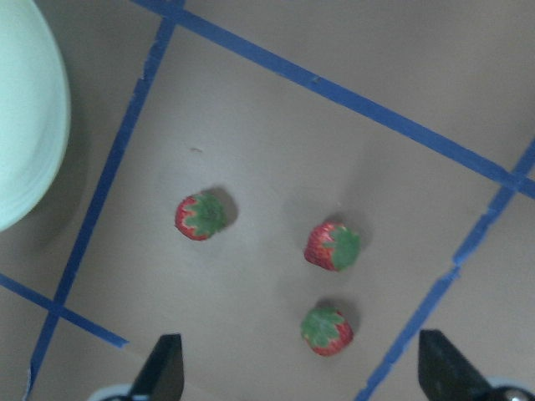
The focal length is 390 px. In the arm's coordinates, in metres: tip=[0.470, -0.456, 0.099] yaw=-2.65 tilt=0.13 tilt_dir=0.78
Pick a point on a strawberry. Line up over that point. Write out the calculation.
Strawberry: at (333, 246)
Spot straight below the gripper: (307, 263)
Gap right in the picture: about 0.016 m
Gap up in the picture: about 0.020 m
Picture right, in the arm's axes = (cos(yaw), sin(yaw)) = (cos(-2.65), sin(-2.65)) = (-0.882, -0.472)
Picture up, in the arm's axes = (-sin(yaw), cos(yaw)) = (0.472, -0.882)
Move = gap right * picture right + gap up * picture up = 0.016 * (-0.882, -0.472) + 0.020 * (0.472, -0.882) = (-0.005, -0.025) m
New position = tip + move = (0.470, -0.456) + (-0.005, -0.025) = (0.465, -0.481) m
Distance to move = sqrt((-0.005)^2 + (-0.025)^2) = 0.025 m
Lined up before moving (within 0.02 m)? 0.025 >= 0.02, so no
